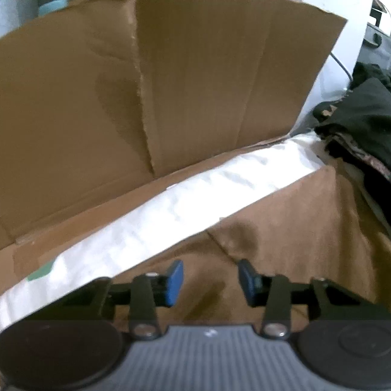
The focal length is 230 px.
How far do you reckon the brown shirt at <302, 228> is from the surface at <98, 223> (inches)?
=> 8.8 in
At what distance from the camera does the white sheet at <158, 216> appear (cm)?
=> 22.5 cm
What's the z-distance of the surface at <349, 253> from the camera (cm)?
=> 17.8 cm
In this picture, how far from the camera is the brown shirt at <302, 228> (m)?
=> 0.201 m
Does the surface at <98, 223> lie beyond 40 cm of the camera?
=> no
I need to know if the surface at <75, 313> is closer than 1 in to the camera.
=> no
